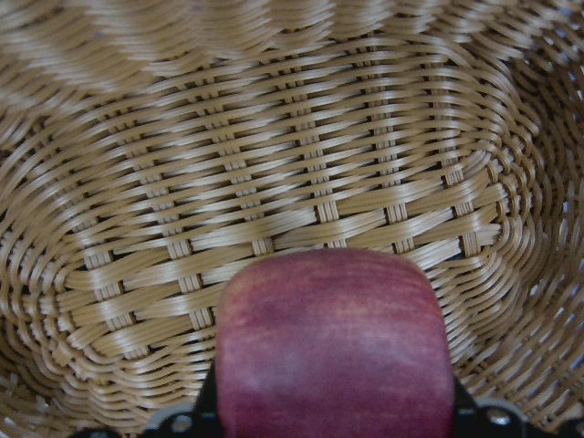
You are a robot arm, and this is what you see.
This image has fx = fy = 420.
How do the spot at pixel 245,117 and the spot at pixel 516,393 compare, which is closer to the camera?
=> the spot at pixel 245,117
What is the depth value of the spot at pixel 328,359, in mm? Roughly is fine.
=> roughly 120 millimeters
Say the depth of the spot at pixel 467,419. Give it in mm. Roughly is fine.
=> roughly 106 millimeters
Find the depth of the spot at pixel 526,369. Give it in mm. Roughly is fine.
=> roughly 208 millimeters
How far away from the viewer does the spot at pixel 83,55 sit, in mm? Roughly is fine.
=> roughly 138 millimeters
